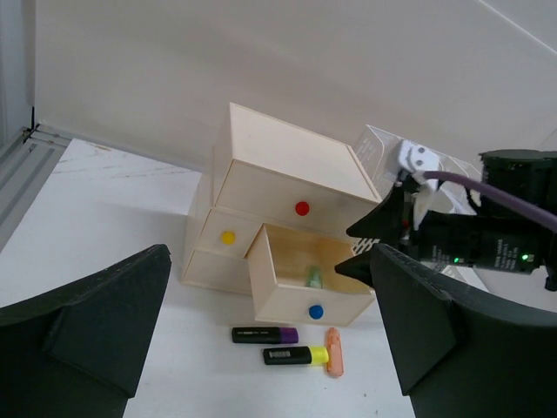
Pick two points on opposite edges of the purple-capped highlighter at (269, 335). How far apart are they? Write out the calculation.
Actual size ≈ 10.6 cm
Opposite edges: (231, 335), (298, 335)
Apparent size = 298 − 231 = 67 px
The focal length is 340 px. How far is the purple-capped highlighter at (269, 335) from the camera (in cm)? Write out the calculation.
Depth = focal length × actual size ÷ apparent size = 340 × 10.6 ÷ 67 = 53.8 cm
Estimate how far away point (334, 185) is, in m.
0.46
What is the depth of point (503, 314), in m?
0.07
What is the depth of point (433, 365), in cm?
8.9
